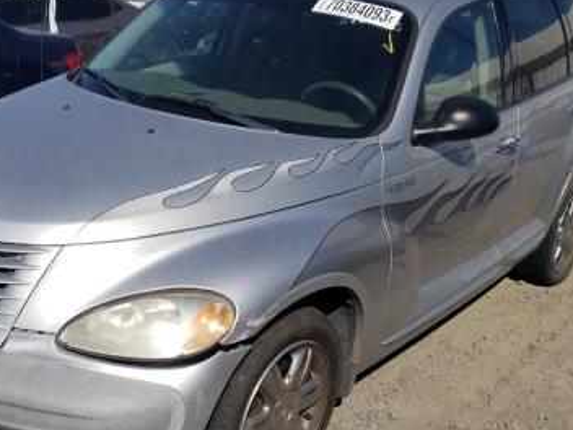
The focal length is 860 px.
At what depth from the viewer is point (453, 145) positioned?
359 cm

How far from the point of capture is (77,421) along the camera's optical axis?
233 centimetres

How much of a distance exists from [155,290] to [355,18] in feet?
5.48

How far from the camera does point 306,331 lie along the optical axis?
2.81 m

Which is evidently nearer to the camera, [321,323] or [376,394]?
[321,323]

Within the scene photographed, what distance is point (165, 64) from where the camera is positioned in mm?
3800

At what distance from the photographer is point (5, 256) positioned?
8.17ft

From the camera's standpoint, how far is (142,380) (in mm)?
2370

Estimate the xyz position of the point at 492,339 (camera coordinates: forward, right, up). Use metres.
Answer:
(4.51, 1.05, -0.64)

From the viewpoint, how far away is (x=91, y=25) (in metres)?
9.85

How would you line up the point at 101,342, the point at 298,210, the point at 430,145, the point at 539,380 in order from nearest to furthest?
the point at 101,342
the point at 298,210
the point at 430,145
the point at 539,380

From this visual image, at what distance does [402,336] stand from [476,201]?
0.72m

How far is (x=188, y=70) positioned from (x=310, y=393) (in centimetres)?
151

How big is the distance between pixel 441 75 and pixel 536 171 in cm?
105

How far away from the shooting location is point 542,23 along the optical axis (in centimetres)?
462

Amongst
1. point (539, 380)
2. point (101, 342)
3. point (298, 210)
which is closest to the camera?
point (101, 342)

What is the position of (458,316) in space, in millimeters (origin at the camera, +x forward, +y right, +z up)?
(4785, 927, -554)

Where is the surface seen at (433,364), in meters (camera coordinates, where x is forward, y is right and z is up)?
(4.16, 0.69, -0.71)

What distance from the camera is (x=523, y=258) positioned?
4579 millimetres

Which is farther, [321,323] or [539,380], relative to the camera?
[539,380]

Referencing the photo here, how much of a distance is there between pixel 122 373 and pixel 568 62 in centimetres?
343

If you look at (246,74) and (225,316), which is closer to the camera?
(225,316)

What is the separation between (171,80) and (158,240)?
1266 mm
